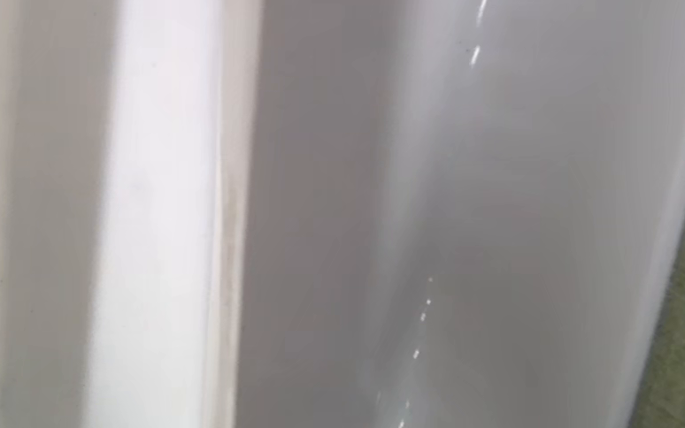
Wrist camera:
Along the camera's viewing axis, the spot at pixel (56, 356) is 158mm out.
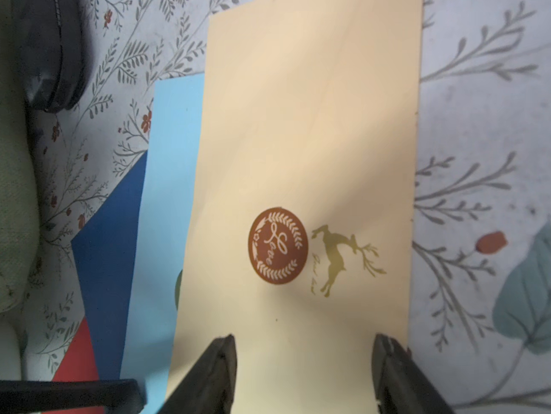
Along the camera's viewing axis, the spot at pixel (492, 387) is 81mm out.
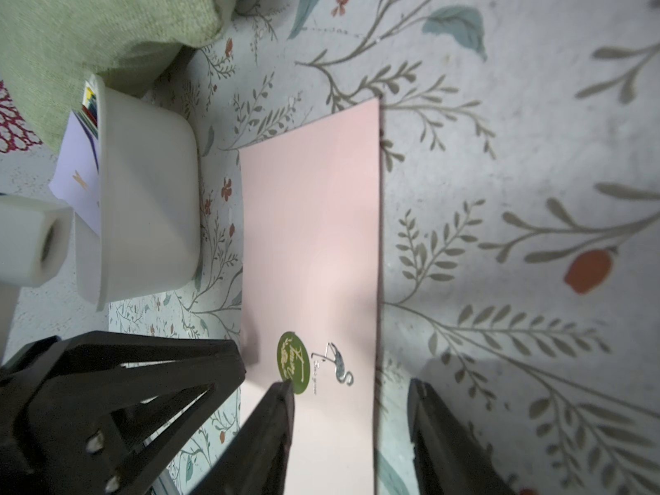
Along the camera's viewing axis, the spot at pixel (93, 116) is 191mm out.
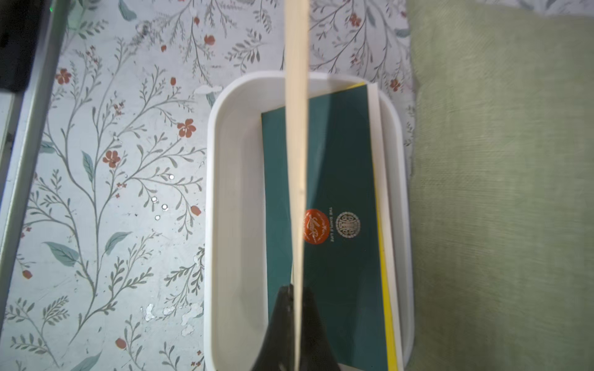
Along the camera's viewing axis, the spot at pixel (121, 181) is 212mm out.
